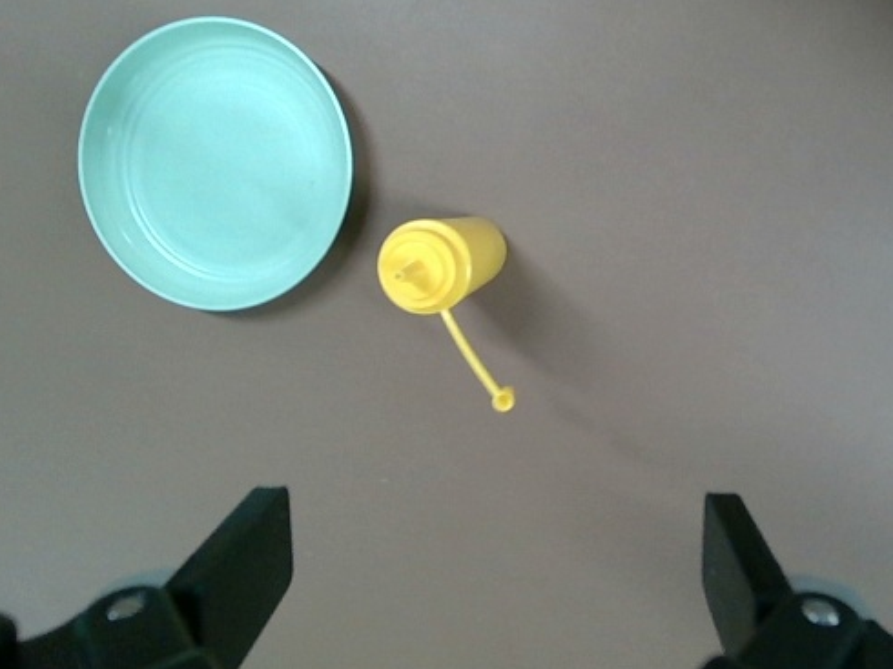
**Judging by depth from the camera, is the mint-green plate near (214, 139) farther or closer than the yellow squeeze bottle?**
Farther.

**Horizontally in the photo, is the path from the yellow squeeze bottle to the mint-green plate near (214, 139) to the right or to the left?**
Left.

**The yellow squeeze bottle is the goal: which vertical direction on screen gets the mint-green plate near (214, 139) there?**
Down.

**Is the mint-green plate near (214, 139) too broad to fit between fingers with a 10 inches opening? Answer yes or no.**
No.

